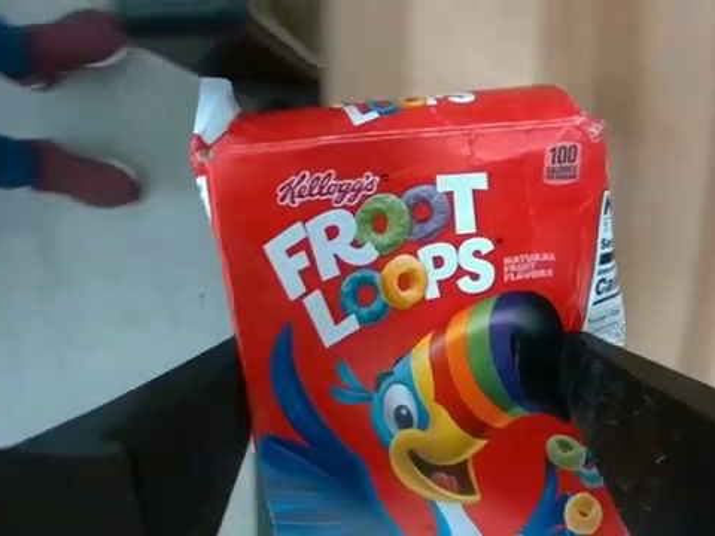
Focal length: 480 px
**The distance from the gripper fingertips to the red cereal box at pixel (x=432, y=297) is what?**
Around 2.5cm, I'd say.

